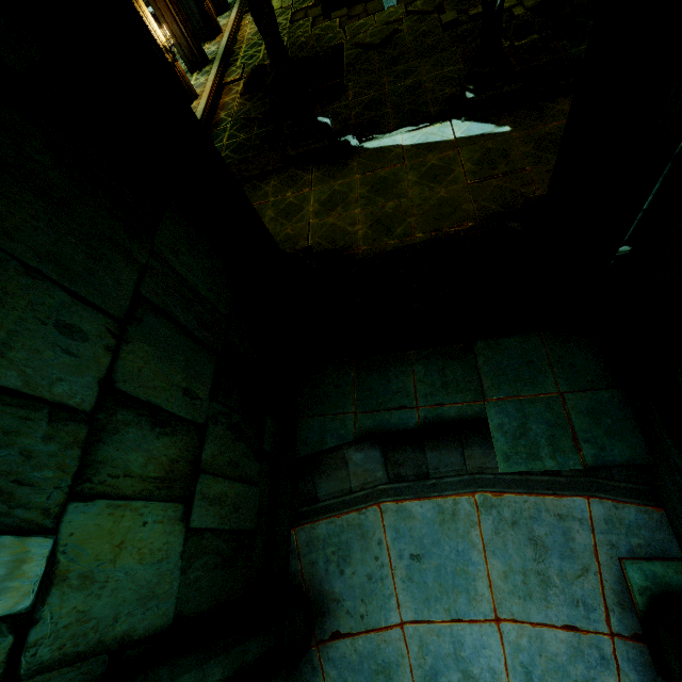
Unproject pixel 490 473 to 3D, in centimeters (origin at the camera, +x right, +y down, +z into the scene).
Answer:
(161, 143, 367)

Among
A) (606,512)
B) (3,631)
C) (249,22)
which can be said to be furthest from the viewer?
(249,22)

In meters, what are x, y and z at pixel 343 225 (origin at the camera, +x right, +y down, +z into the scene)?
(0.06, -2.44, 7.21)

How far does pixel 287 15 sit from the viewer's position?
1591 cm

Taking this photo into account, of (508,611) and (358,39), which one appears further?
(358,39)

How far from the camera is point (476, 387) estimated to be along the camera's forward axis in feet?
13.6

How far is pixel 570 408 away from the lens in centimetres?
369

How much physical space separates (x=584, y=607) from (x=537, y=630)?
17.9 inches

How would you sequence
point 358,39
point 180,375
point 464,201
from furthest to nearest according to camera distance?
point 358,39 > point 464,201 > point 180,375

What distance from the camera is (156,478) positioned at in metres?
2.46

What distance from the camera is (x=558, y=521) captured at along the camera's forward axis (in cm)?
332

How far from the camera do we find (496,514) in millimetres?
3490

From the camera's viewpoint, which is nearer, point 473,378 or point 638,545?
point 638,545

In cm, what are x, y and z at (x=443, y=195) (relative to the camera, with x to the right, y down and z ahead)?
(203, -287, 673)

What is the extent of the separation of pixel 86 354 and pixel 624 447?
15.4 feet

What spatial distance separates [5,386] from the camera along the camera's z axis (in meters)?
1.68

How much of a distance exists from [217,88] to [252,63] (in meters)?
1.99

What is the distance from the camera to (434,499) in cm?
371

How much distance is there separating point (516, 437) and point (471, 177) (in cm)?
527

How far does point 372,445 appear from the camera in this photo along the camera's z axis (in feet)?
13.7

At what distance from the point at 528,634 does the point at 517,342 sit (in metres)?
2.88

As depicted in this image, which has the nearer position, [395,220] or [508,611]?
[508,611]

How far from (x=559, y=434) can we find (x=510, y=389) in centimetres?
65
